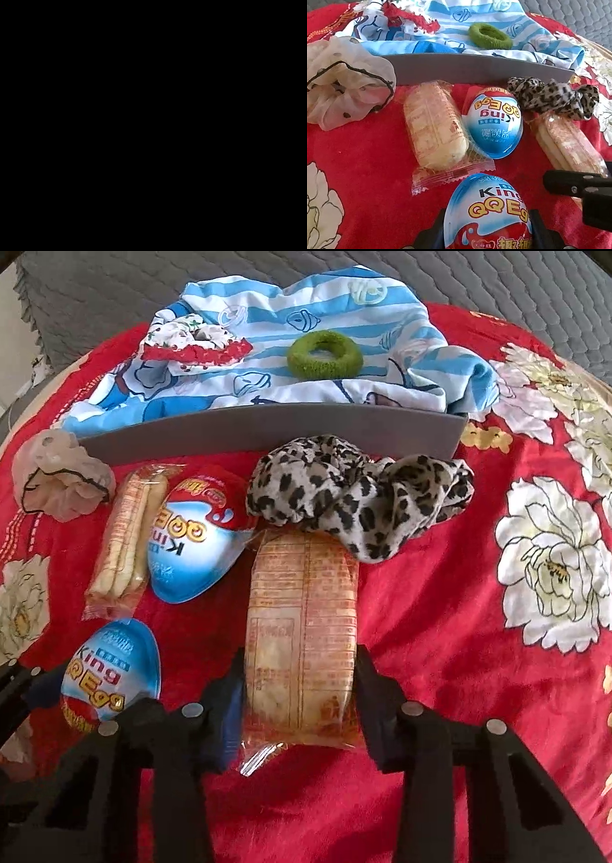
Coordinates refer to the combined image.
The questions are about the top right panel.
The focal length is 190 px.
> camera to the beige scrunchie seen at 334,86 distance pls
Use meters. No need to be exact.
0.14 m.
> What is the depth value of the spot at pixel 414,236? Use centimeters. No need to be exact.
10 cm.
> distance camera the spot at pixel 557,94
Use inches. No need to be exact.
6 in.
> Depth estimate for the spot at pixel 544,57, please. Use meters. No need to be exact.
0.20 m.
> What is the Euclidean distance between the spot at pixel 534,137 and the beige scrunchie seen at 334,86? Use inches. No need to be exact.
7 in.
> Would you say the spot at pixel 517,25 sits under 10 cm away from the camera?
No.
